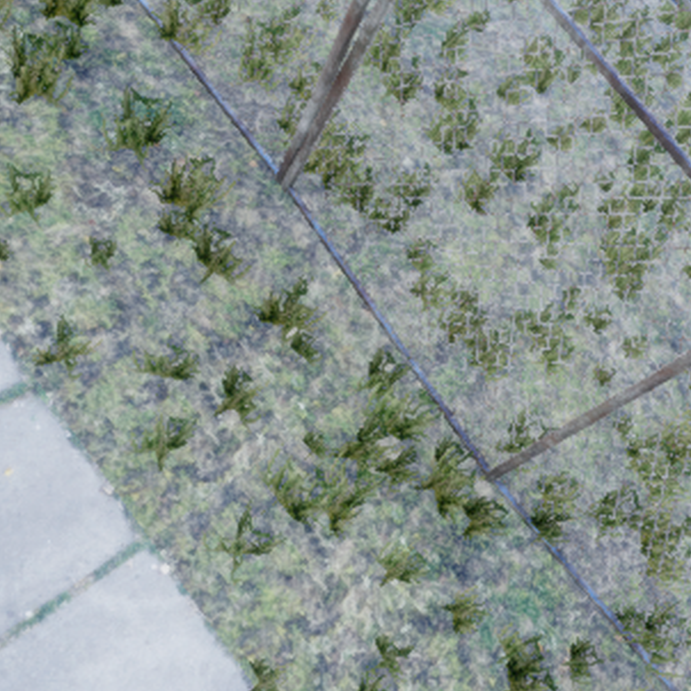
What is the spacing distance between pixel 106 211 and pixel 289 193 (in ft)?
3.90

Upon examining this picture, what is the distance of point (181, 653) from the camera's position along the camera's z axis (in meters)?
3.80

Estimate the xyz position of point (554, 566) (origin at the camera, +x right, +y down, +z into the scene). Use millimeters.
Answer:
(1384, 1420, 4713)

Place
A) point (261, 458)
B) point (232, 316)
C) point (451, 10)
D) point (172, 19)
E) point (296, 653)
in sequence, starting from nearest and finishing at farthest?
point (296, 653)
point (261, 458)
point (232, 316)
point (172, 19)
point (451, 10)

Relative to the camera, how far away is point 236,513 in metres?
4.17

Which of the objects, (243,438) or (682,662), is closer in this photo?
(243,438)

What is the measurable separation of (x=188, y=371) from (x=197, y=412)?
0.80 feet

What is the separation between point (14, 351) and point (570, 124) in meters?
4.80

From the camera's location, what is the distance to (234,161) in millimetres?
5148

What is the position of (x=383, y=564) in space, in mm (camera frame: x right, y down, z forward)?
(251, 1228, 4303)

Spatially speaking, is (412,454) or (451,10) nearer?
(412,454)

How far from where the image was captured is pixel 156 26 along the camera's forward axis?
17.3ft

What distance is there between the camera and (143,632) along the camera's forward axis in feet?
12.4

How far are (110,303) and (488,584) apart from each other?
109 inches

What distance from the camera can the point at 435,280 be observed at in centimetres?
496

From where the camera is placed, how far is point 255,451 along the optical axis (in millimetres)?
4342

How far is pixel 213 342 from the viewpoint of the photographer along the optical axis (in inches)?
178

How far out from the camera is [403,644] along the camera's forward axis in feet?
13.7

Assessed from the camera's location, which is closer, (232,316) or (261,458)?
(261,458)

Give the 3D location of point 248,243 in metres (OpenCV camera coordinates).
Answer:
(-0.60, -0.68, 4.91)

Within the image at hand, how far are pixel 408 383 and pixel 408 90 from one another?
8.42 feet

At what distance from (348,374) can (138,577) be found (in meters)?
1.65

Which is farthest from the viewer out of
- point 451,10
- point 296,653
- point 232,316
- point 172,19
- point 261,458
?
point 451,10
